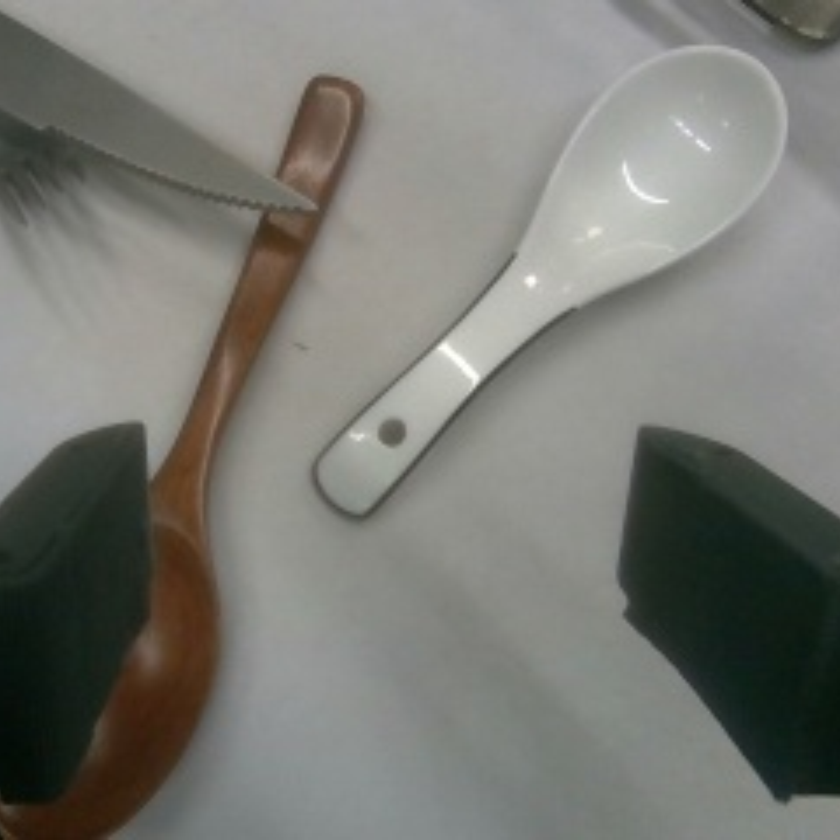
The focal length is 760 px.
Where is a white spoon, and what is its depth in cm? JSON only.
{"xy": [670, 155], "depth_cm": 18.1}
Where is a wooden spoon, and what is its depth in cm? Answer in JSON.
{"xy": [155, 705], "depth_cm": 14.8}
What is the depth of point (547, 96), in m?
0.195
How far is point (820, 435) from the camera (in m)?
0.171
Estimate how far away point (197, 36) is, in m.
0.204
